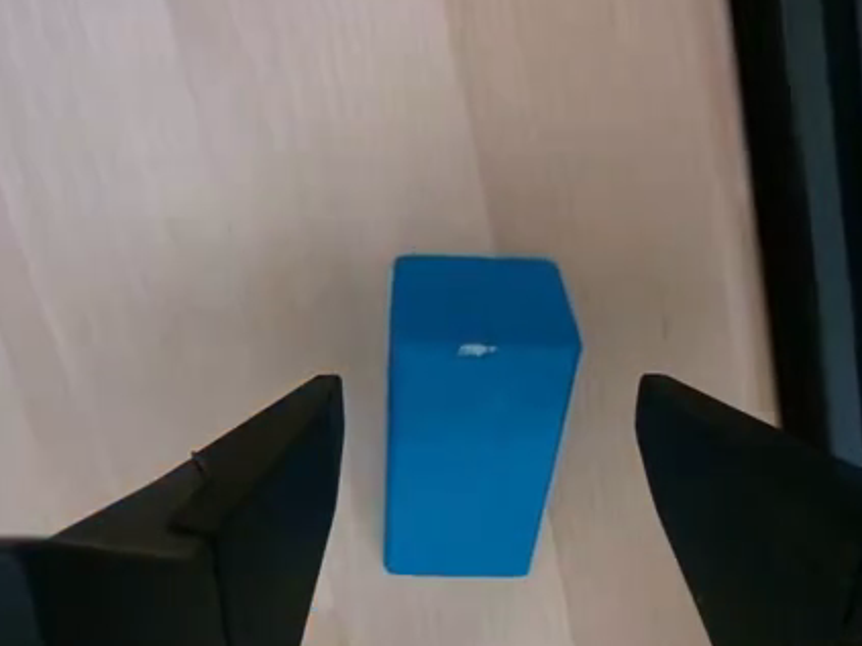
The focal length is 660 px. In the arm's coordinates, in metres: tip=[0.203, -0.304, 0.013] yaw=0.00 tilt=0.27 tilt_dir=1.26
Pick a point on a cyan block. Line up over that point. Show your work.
Cyan block: at (486, 347)
Going straight down, the gripper lands at: (477, 401)
Offset right in the picture ≈ 0.001 m
Offset up in the picture ≈ 0.010 m
Picture right, in the arm's axes = (cos(yaw), sin(yaw)) = (cos(0.00), sin(0.00)) = (1.000, 0.000)
Picture up, in the arm's axes = (-sin(yaw), cos(yaw)) = (0.000, 1.000)
Move = offset right × picture right + offset up × picture up = 0.001 × (1.000, 0.000) + 0.010 × (0.000, 1.000) = (0.001, 0.010) m
Target = tip + move = (0.203, -0.304) + (0.001, 0.010) = (0.204, -0.294) m
Distance to move = √(0.001² + 0.010²) = 0.010 m
Lined up already (within 0.02 m)? 0.010 < 0.02, so yes
